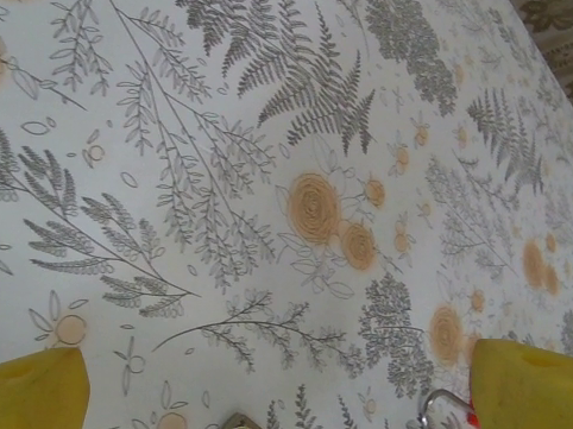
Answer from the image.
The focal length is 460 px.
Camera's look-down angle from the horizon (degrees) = 47
